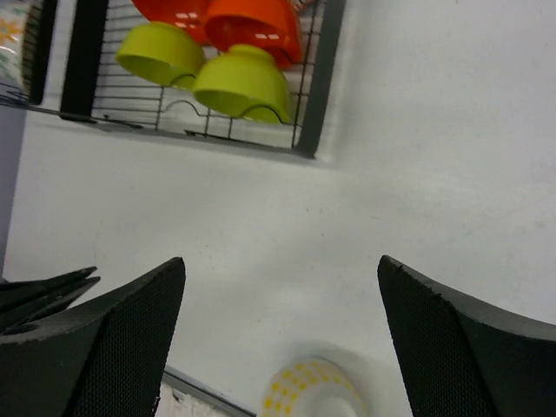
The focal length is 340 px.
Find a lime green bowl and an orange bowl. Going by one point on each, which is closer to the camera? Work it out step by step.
Lime green bowl: at (241, 84), depth: about 32.3 cm
Orange bowl: at (274, 34), depth: about 35.7 cm
Compare the depths: 32.3 < 35.7
Closer: lime green bowl
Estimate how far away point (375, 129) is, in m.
0.376
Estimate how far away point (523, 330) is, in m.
0.068
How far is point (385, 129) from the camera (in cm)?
37.2
